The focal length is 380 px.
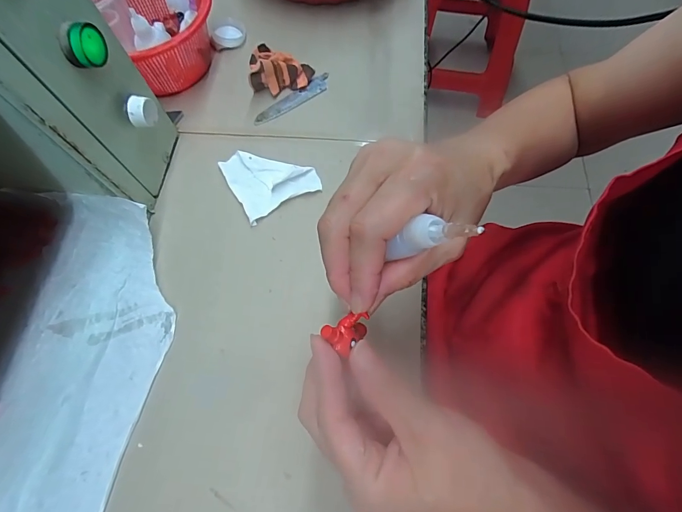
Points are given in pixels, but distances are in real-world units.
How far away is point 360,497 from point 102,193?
315 mm

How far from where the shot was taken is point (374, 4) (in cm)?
49.7

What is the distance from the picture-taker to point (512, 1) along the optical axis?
1064mm

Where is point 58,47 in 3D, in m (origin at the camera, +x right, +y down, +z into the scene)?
(-0.190, -0.140, 0.254)

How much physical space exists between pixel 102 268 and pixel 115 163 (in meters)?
0.093

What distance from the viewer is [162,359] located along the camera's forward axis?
0.317 meters

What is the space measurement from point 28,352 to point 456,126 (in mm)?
1241

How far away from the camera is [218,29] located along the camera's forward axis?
463mm

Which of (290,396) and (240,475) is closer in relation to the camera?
(240,475)

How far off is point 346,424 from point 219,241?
8.98 inches

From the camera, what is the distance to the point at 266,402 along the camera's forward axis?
1.030 feet

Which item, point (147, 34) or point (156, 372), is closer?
point (156, 372)

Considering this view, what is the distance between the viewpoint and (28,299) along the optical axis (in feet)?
1.072

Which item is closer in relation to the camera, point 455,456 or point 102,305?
point 455,456

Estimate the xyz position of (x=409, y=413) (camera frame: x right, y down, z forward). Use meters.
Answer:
(0.034, 0.078, 0.186)

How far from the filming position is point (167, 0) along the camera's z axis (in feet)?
1.418

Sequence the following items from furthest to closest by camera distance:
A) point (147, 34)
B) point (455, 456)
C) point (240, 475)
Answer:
point (147, 34) → point (240, 475) → point (455, 456)

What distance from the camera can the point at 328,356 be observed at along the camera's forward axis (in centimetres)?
19.2

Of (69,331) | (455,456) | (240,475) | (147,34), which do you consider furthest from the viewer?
(147,34)

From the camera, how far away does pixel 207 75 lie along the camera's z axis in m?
0.450

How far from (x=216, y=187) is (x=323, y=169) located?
11.1 cm

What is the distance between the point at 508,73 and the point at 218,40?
106.6cm

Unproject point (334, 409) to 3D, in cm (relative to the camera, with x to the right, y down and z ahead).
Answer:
(-0.3, 7.5, 18.5)
